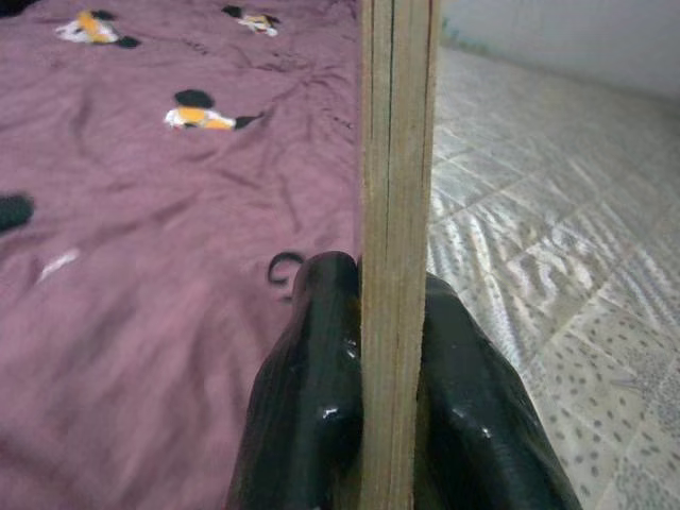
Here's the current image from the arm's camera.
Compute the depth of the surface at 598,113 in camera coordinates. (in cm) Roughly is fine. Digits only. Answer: 110
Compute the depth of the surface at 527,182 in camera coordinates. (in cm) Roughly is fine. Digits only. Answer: 70
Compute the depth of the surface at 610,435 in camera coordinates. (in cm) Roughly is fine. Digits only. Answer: 37
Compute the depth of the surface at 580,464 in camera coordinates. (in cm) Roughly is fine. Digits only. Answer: 34
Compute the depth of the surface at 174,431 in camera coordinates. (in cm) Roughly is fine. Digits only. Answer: 24
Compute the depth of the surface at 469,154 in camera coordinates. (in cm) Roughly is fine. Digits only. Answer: 73
